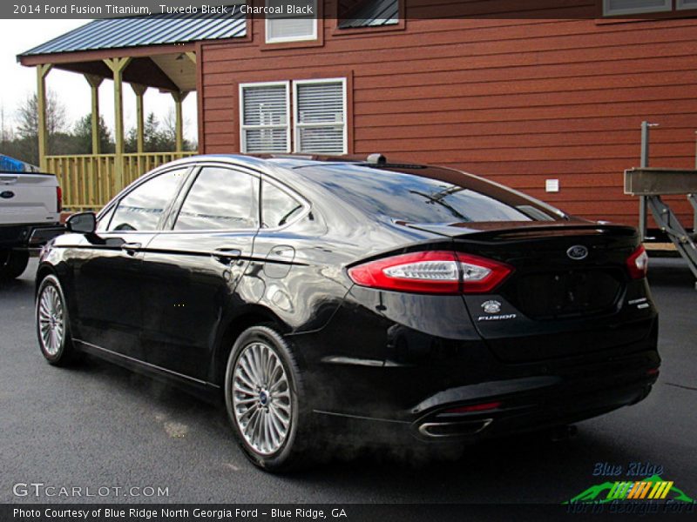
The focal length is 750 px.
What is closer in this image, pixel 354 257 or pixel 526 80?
pixel 354 257

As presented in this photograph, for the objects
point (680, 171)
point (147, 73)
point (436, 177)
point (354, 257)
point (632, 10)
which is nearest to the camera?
point (354, 257)

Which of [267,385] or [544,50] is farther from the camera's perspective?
[544,50]

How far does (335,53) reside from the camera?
13242mm

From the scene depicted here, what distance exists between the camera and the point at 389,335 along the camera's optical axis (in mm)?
3051

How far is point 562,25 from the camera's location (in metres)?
11.7

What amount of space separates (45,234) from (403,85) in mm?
6968

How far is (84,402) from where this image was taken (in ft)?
15.8

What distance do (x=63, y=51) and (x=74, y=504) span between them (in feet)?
48.5

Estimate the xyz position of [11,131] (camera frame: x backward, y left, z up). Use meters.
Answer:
(-64.94, 29.04, 11.16)

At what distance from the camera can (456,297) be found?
3.04m

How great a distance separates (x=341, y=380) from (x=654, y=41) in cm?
998

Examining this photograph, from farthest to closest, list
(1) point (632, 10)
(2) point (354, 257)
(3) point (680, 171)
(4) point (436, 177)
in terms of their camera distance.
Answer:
(1) point (632, 10), (3) point (680, 171), (4) point (436, 177), (2) point (354, 257)

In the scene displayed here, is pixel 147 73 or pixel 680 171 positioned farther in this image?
pixel 147 73

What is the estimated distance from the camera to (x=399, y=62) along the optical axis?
12773mm

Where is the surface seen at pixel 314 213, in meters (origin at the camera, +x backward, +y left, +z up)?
(-3.63, 0.17, 0.23)

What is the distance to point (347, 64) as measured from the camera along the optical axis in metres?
13.2

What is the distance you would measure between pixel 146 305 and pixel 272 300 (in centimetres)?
133

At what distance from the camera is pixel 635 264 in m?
3.59

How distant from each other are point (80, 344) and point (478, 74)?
8.79 metres

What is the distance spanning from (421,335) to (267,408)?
3.27 feet

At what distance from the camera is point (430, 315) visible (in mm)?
3020

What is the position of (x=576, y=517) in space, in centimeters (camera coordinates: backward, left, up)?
(-312, -94, -106)
